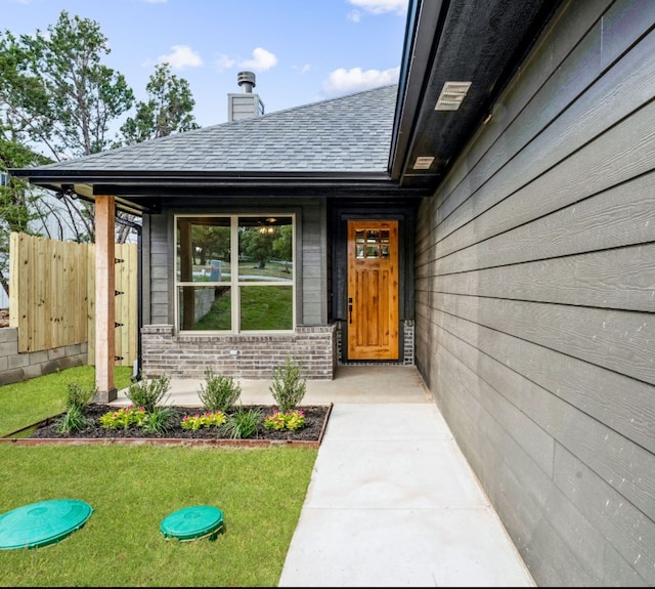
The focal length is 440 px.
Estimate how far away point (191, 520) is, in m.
2.246
